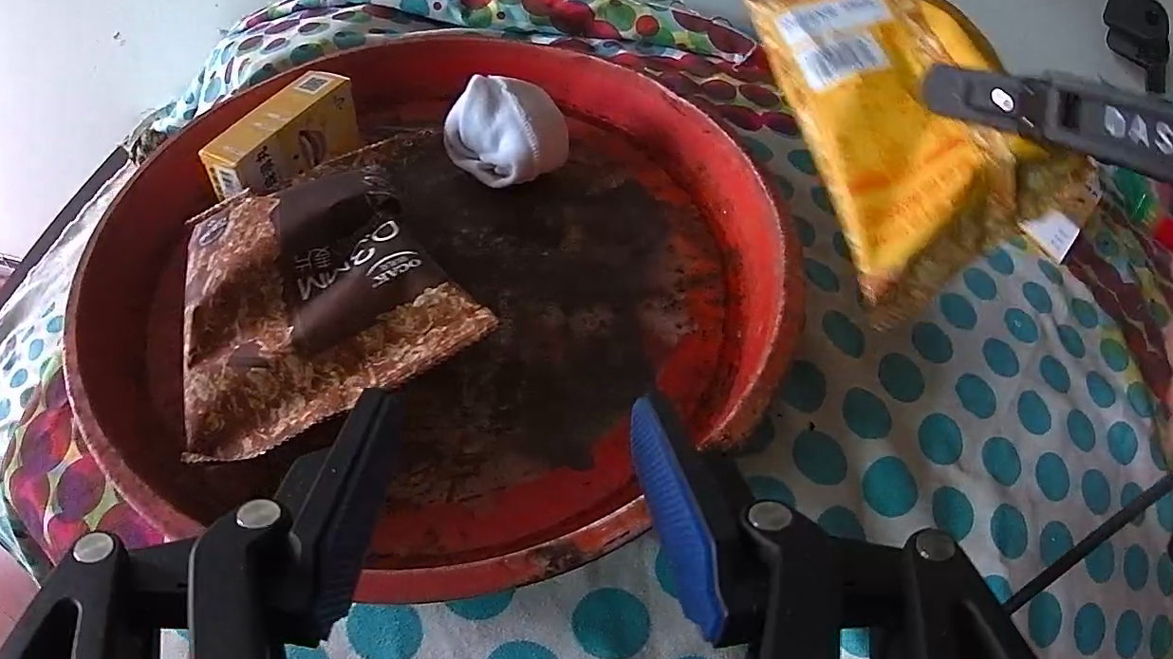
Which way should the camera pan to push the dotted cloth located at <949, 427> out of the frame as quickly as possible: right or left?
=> left
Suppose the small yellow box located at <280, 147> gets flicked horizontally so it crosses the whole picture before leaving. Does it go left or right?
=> right
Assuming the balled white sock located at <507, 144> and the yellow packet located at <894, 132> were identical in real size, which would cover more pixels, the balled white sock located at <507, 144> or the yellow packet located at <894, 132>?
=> the yellow packet
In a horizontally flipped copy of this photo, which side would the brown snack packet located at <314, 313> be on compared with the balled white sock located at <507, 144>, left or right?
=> right
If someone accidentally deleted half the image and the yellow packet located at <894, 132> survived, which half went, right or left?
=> left
